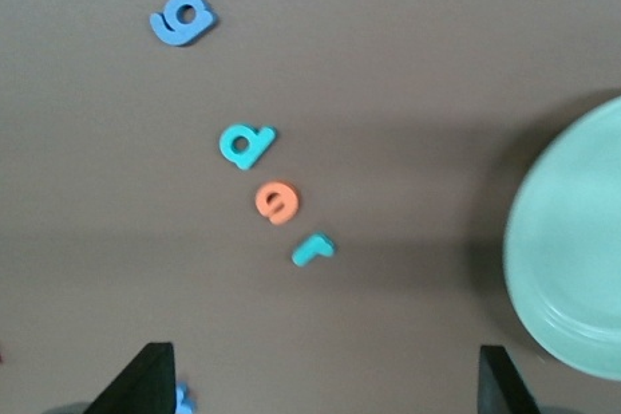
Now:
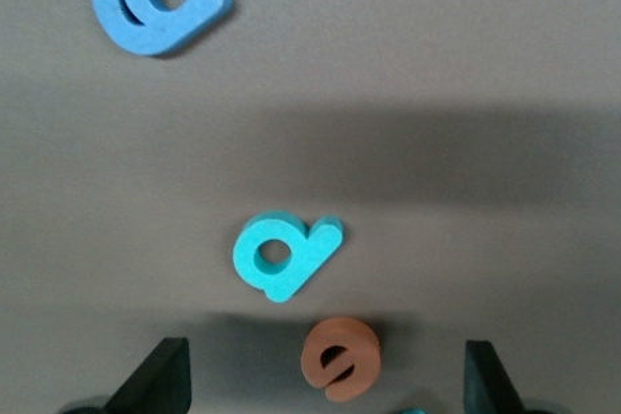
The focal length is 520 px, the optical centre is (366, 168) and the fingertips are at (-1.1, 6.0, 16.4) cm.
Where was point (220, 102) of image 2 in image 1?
[211, 68]
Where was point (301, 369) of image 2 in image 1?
[256, 205]
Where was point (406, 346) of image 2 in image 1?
[312, 195]
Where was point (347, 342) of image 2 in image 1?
[280, 190]
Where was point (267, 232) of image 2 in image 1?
[236, 132]
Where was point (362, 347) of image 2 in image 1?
[288, 194]
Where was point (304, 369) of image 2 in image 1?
[257, 205]
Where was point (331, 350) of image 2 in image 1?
[272, 195]
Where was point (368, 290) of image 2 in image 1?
[290, 165]
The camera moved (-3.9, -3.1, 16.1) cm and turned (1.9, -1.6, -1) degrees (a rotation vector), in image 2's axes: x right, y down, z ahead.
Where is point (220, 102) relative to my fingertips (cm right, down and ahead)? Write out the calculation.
Match in image 1: (211, 68)
Lens distortion: small
Corrected for the turn = (211, 68) rotated by (-1.9, 1.6, 1) degrees = (229, 84)
Disparity in y = 84 - 102 = -18 px
Pixels from centre = 84 - 168 = -84 px
Depth = (focal length * move down - pixels from centre * move ahead) / disparity = (520 * (-3.1) - (-84) * 16.1) / (-18) = (-1612 - (-1352.4)) / (-18) = -259.6 / (-18) = 14.4 cm
Right of the camera = (x - centre x) * depth / focal length = (220 - 366) * 14.4 / 520 = -4.0 cm
Down from the camera = (y - centre y) * depth / focal length = (102 - 168) * 14.4 / 520 = -1.8 cm
Offset = (right, down, depth) - fingertips = (-4.0, -1.8, 14.4) - (-1.1, 6.0, 16.4) = (-2.9, -7.8, -2.0) cm
If I closed now, would that point be between the fingertips? no
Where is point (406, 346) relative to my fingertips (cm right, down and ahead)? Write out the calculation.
Match in image 1: (312, 195)
Lens distortion: small
Corrected for the turn = (312, 195) rotated by (-1.9, 1.6, 1) degrees = (326, 211)
Disparity in y = 211 - 346 = -135 px
Pixels from centre = 211 - 168 = 43 px
Depth = (focal length * move down - pixels from centre * move ahead) / disparity = (520 * (-3.1) - 43 * 16.1) / (-135) = (-1612 - 692.3) / (-135) = -2304.3 / (-135) = 17.1 cm
Right of the camera = (x - centre x) * depth / focal length = (406 - 366) * 17.1 / 520 = 1.3 cm
Down from the camera = (y - centre y) * depth / focal length = (346 - 168) * 17.1 / 520 = 5.9 cm
Offset = (right, down, depth) - fingertips = (1.3, 5.9, 17.1) - (-1.1, 6.0, 16.4) = (2.4, -0.1, 0.7) cm
If I closed now, would that point be between the fingertips? maybe
